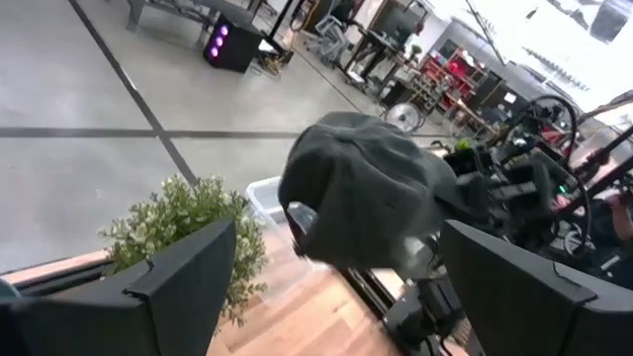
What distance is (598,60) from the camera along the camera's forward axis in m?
3.93

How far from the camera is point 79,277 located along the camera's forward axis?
1.480 feet

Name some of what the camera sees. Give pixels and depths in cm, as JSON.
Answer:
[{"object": "carried hat", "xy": [365, 187], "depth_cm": 29.5}]

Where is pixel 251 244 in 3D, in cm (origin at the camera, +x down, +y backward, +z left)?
(8.2, -40.6, 8.1)

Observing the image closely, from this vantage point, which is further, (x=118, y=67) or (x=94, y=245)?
(x=118, y=67)

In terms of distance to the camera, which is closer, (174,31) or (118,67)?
(118,67)

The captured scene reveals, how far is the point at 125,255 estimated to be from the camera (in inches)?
14.12

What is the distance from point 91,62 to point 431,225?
263.2cm

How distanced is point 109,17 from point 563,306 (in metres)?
3.63

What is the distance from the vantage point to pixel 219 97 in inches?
114.87

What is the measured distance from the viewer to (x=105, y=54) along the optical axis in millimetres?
2403

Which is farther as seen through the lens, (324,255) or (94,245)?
(94,245)

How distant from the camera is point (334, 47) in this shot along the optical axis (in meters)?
4.94

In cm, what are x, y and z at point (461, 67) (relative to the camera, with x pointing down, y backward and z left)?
(-158.9, -468.2, -208.2)

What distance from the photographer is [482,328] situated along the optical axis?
0.08 metres

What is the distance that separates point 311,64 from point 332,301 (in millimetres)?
4981

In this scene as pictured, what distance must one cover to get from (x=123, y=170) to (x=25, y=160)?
0.38m

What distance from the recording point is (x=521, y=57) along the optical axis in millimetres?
4334
